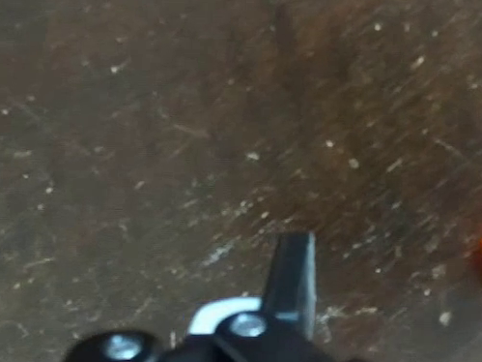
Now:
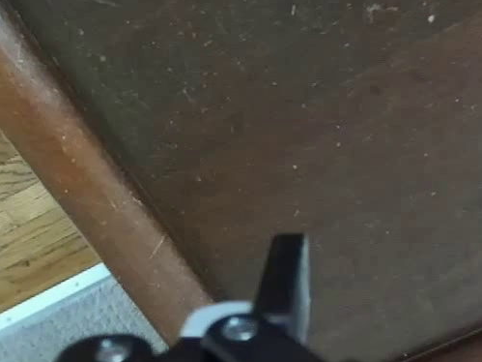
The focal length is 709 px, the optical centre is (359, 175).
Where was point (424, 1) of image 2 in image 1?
[427, 287]
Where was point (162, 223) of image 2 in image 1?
out of view
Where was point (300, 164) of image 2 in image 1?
out of view
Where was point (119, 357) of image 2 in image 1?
on the gripper
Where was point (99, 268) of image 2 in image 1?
out of view
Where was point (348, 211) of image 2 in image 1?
out of view
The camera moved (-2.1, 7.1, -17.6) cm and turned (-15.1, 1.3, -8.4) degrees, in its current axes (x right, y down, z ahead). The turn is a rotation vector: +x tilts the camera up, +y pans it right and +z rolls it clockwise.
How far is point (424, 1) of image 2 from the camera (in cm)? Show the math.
Match in image 1: (427, 287)
Lens distortion: small
Corrected for the turn = (427, 287) rotated by (15.1, -1.3, 8.4) degrees = (407, 107)
Disparity in y = 107 − 1 = 106 px
Pixels from centre = 107 − 175 = -68 px
Depth = (focal length × move down − pixels from centre × move ahead) / disparity = (709 × 7.1 − (-68) × (-17.6)) / 106 = (5033.9 − 1196.8) / 106 = 3837.1 / 106 = 36.2 cm
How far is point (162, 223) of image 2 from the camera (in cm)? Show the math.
Match in image 1: out of view, so can't triangulate
Estimated depth ≈ 41.3 cm
